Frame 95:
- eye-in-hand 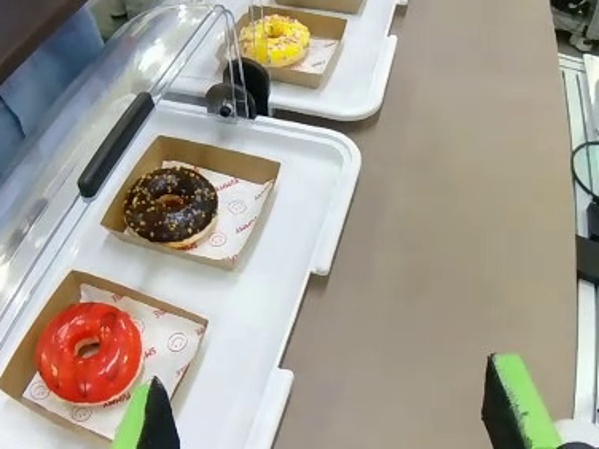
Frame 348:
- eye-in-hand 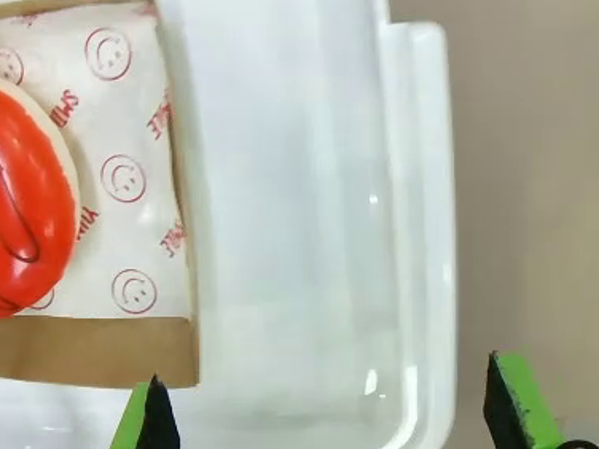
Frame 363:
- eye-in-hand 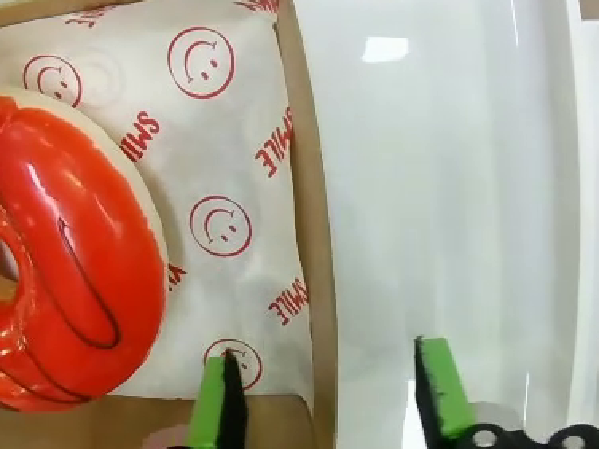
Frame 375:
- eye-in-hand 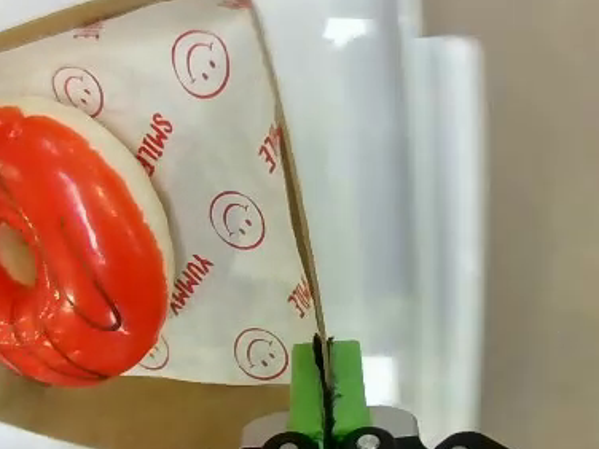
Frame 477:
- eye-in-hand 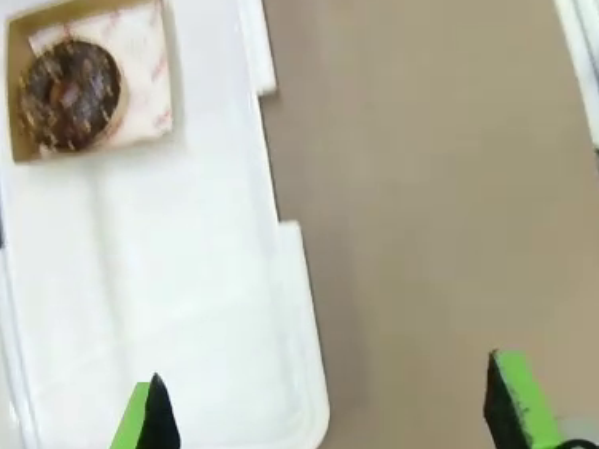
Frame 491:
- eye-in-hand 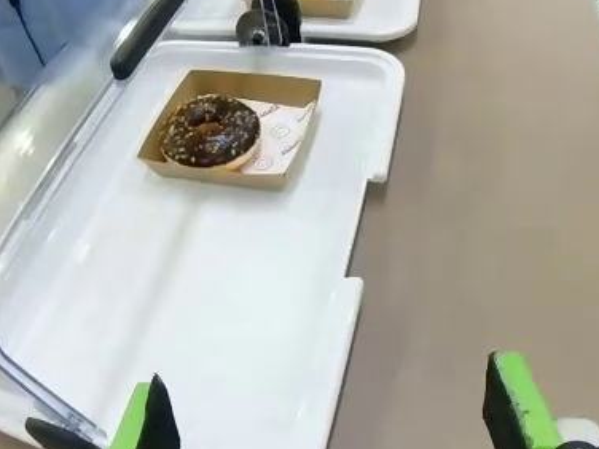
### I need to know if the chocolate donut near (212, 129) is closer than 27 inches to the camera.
Yes

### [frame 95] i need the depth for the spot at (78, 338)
17.6 inches

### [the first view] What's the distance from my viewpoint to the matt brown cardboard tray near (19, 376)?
17.2 inches

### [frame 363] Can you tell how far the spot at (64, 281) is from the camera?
4.9 inches

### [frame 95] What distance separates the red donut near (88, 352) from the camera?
17.6 inches

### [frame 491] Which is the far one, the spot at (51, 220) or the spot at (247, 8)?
The spot at (247, 8)

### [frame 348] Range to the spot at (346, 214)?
7.6 inches

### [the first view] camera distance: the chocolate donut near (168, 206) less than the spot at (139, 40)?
No

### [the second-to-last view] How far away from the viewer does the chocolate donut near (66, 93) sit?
16.5 inches

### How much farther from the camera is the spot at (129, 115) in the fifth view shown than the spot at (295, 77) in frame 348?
10.2 inches

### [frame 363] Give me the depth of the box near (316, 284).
5.8 inches

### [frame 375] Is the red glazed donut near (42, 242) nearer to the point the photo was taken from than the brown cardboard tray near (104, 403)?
Yes

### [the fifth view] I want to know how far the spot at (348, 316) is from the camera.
17.1 inches

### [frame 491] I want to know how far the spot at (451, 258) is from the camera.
17.5 inches

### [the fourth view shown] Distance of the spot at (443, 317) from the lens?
7.1 inches

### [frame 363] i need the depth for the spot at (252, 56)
5.3 inches

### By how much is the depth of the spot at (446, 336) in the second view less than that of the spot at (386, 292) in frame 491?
9.5 inches

